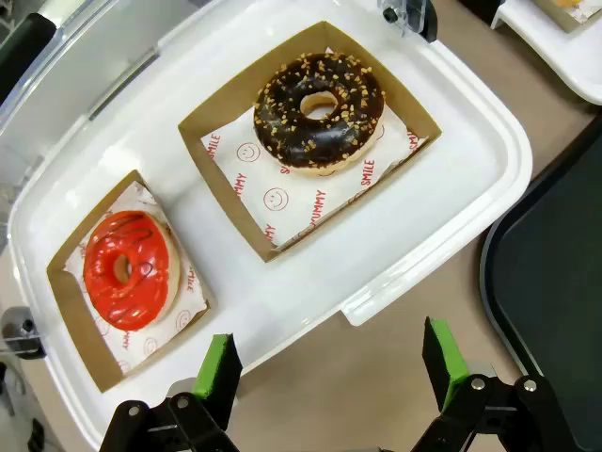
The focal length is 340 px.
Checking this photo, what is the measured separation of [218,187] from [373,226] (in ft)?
0.382

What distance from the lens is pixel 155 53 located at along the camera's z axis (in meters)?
0.279

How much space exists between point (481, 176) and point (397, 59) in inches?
4.49

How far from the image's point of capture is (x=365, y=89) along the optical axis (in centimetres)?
20.9

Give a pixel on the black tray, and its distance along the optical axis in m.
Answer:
(554, 282), 0.206 m

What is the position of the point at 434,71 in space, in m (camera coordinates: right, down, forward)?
(0.103, -0.123, 0.230)

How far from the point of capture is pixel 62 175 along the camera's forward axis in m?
0.307

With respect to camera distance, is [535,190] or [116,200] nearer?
[535,190]

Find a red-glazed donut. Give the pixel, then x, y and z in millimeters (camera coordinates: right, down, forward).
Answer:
[128, 269], at (-141, 32, 254)

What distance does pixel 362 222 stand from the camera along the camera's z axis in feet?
0.788

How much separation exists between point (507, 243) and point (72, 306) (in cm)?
37.5

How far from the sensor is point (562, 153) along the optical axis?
212 mm

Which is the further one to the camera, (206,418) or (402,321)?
(402,321)

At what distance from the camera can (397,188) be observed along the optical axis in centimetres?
23.8

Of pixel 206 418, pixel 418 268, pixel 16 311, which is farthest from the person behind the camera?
pixel 16 311

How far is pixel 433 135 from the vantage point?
21.6cm

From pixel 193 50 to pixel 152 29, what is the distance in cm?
4.7

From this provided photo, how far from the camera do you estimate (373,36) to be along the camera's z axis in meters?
0.249

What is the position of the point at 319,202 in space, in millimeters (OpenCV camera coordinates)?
(13, -20, 244)
